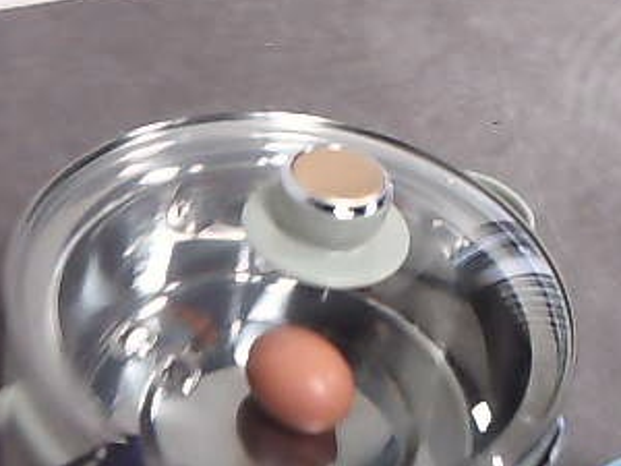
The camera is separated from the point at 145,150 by 18.0 in.
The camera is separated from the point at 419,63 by 33.7 in.
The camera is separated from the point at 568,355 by 16.0 in.
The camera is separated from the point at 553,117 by 32.4 in.
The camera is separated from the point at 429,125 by 30.7 in.
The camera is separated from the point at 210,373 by 19.7 in.
